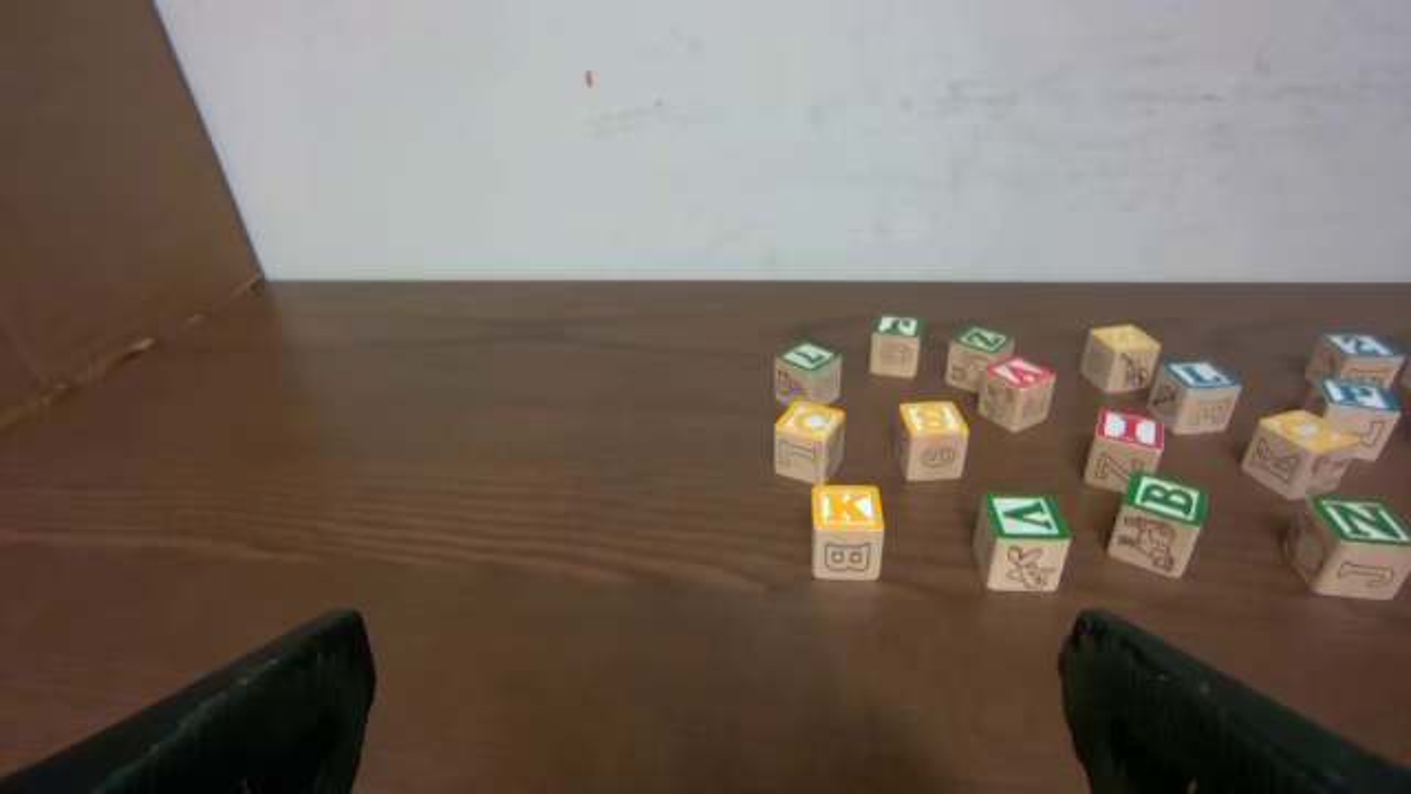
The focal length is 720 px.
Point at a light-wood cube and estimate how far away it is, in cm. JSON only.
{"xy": [1350, 539], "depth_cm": 28.6}
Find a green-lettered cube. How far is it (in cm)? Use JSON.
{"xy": [1162, 506], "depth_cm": 30.8}
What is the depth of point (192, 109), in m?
0.611
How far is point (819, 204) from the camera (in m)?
0.584
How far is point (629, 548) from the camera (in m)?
0.347
